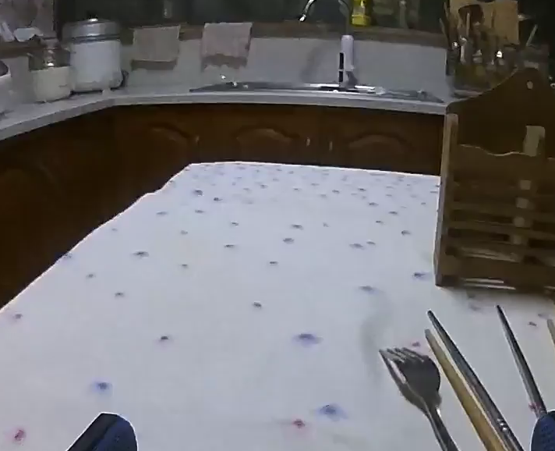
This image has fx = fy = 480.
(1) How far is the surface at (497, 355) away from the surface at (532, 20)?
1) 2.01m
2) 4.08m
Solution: 1)
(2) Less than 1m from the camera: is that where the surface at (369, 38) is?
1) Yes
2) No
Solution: 2)
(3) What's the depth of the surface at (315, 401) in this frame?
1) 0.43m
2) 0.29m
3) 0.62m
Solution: 2)
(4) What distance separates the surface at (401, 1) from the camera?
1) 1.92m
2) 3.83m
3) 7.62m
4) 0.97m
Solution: 1)
